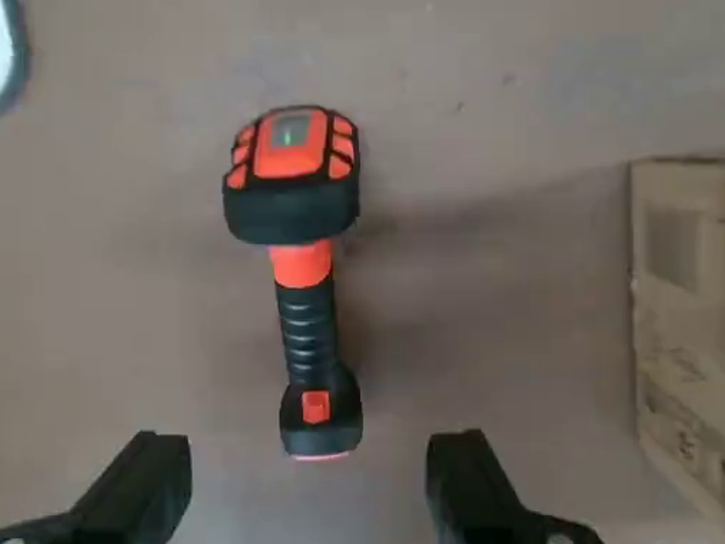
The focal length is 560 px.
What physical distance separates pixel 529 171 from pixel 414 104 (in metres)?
0.08

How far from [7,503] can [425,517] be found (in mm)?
305

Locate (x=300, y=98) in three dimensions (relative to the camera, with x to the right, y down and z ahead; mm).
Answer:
(-38, -106, 337)

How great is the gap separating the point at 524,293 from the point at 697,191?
11.9cm

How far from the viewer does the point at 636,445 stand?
1.279 ft

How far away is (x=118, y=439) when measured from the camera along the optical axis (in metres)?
0.39

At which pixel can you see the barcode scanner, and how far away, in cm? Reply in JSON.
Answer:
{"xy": [307, 297], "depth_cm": 28.6}

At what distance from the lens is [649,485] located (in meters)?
0.40

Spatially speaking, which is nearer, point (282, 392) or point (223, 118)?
point (223, 118)

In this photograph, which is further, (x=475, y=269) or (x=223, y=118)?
(x=475, y=269)

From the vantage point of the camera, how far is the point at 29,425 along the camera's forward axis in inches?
15.10

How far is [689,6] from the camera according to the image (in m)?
0.33

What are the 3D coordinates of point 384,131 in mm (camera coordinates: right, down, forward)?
(13, -87, 342)

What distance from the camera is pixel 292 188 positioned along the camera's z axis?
0.26 metres

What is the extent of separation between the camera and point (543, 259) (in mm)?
360

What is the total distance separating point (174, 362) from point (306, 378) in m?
0.12

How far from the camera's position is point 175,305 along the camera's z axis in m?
0.36
